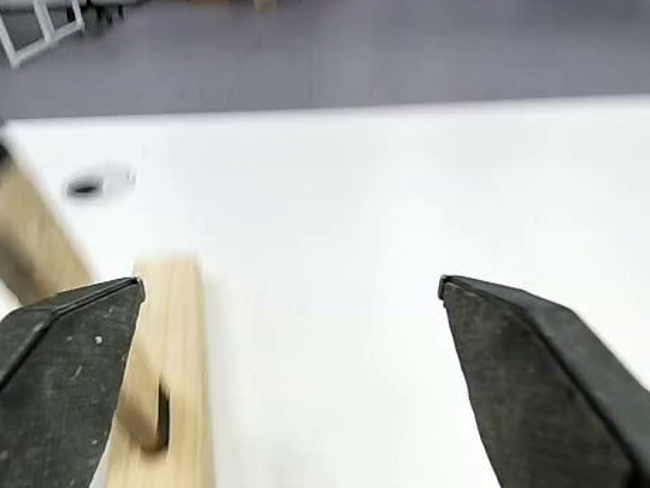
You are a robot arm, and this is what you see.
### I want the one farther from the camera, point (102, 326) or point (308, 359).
Point (308, 359)

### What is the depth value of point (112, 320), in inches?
3.3 inches

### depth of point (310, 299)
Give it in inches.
9.7 inches

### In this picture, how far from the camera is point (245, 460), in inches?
6.8 inches

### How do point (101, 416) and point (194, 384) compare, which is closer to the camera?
Point (101, 416)

